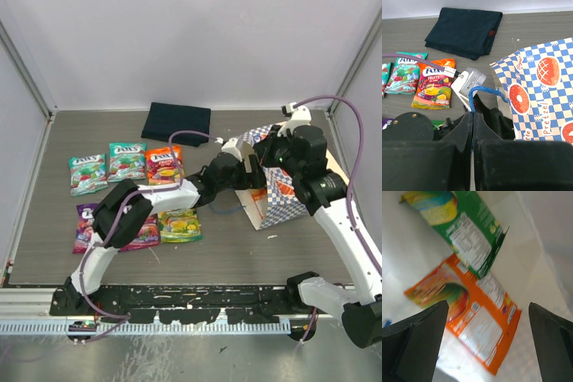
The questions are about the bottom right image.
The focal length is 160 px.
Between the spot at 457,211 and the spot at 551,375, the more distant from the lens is the spot at 457,211.
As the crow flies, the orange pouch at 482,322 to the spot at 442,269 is 10.0 centimeters.
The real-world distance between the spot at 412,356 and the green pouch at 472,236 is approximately 19.1 centimeters.
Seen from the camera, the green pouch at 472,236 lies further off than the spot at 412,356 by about 15.1 centimeters.
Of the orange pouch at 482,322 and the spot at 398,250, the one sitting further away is the orange pouch at 482,322.
